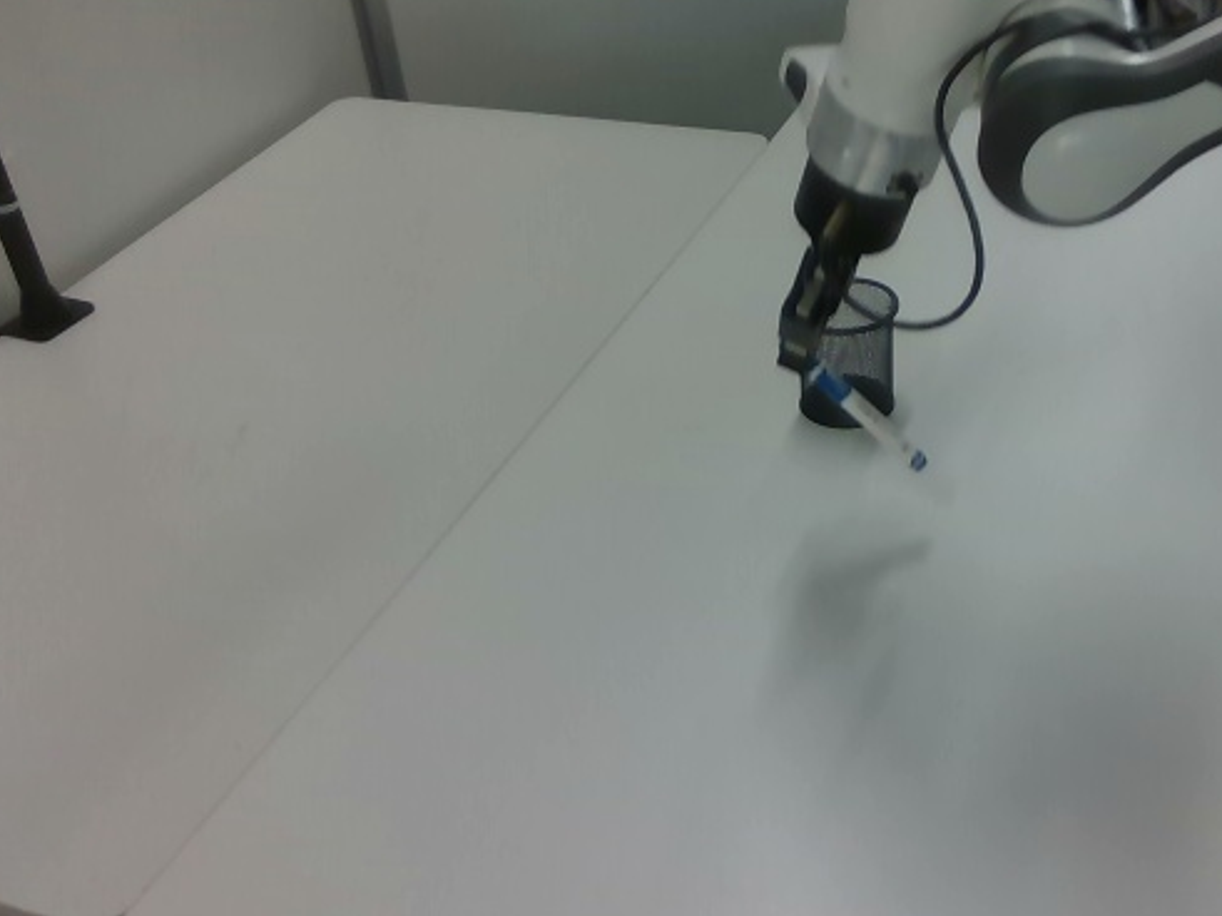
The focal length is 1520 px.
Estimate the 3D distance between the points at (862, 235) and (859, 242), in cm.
0.6
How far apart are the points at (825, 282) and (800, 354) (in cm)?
8.5
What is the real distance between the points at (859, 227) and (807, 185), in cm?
4.4
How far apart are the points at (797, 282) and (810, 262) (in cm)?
3.9
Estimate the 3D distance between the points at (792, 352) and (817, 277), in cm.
8.6
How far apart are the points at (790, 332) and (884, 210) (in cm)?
11.9
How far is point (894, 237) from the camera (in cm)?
99.1
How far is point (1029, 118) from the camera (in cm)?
81.3
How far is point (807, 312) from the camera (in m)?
0.991
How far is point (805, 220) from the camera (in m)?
0.985
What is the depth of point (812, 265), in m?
0.995
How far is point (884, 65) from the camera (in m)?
0.880
